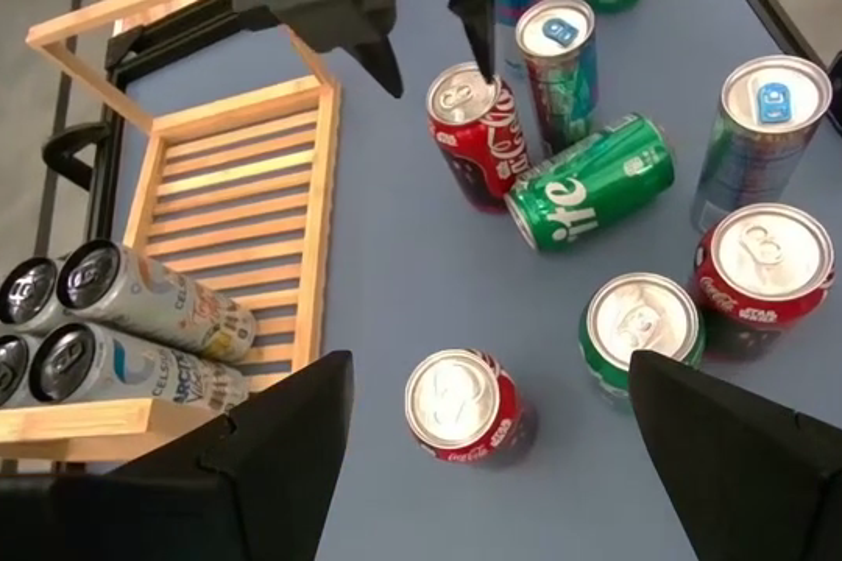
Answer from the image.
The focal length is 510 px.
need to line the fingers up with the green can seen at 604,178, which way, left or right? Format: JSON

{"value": "right"}

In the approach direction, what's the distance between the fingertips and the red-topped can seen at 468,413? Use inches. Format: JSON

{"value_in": 5.4}

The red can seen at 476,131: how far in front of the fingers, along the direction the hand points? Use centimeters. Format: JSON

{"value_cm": 26.6}

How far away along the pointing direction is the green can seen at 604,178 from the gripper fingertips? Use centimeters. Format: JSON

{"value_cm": 27.8}

